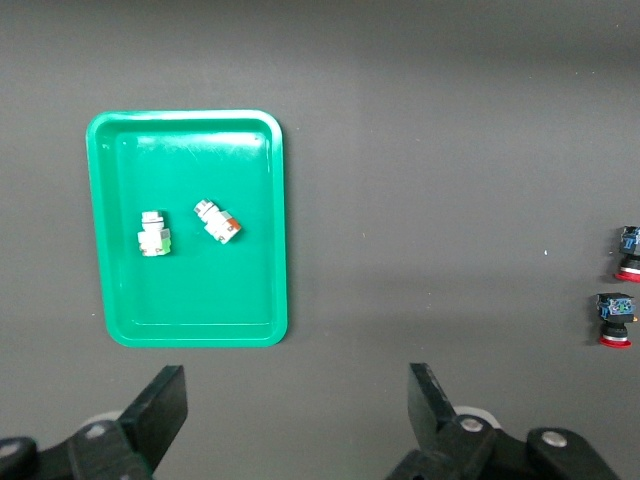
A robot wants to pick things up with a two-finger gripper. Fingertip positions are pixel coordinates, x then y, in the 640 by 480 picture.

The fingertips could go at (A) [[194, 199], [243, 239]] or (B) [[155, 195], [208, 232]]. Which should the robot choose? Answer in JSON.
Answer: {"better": "A", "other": "finger_hits_object"}

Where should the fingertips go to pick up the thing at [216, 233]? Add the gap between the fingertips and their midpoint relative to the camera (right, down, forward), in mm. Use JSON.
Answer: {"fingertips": [[203, 234], [237, 203]], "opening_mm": 67, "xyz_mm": [-147, -36, 553]}

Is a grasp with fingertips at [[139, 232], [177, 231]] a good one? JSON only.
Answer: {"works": true}

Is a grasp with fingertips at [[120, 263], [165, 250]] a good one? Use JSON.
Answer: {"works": false, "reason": "finger_hits_object"}

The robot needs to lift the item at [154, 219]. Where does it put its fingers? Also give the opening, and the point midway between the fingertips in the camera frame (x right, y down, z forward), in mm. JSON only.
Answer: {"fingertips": [[134, 229], [183, 231]], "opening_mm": 72, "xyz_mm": [-236, -20, 556]}

